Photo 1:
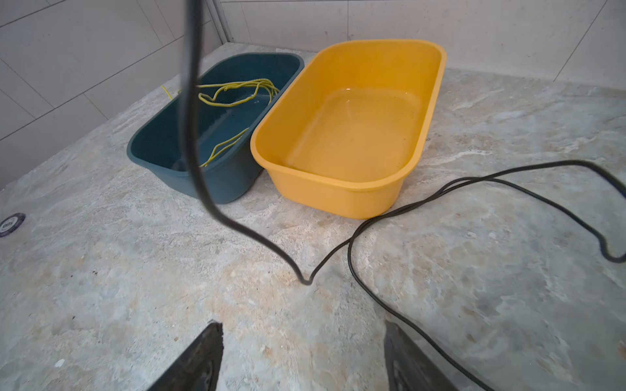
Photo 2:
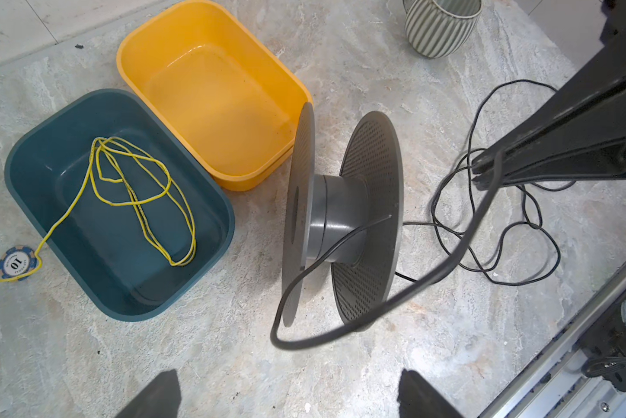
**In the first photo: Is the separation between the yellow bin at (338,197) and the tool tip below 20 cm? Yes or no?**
yes

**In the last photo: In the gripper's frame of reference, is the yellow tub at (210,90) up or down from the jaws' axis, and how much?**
5.4 cm up

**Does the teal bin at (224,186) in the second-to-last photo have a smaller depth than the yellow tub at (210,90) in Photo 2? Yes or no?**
yes

